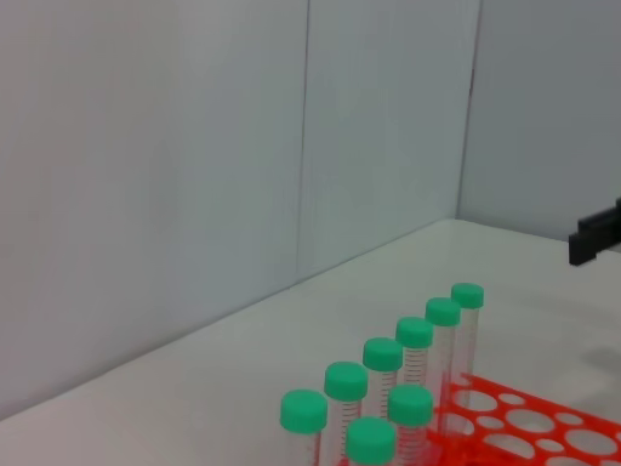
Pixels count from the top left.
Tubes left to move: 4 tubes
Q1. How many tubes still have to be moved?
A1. There are 4 tubes left to move.

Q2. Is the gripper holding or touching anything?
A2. No, nothing can be seen in the gripper's grasp.

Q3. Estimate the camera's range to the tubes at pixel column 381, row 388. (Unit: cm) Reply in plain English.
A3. The distance between the lens and the tubes at pixel column 381, row 388 is 38.2 centimetres.

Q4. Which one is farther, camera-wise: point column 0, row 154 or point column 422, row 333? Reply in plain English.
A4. Measured from the camera, the farther of point column 0, row 154 and point column 422, row 333 is point column 0, row 154.

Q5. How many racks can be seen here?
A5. One rack

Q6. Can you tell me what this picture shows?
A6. Clear tubes with green caps stand in a red rack on a pale surface, with plain light panels behind and a dark object poking in at the right edge.

